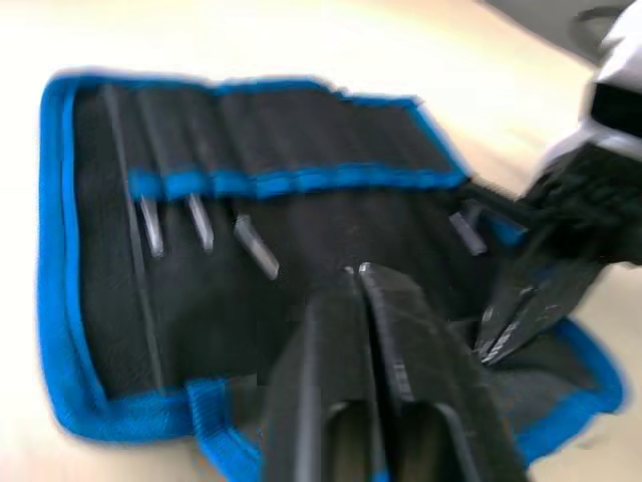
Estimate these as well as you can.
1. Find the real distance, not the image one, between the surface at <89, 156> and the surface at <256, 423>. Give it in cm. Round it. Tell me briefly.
~11cm
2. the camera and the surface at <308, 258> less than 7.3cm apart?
No.
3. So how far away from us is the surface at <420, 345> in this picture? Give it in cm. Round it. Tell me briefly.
Looks like 6cm.
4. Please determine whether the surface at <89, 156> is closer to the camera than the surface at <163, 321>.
No.
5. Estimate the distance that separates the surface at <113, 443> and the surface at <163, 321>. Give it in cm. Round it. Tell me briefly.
Somewhere around 3cm.
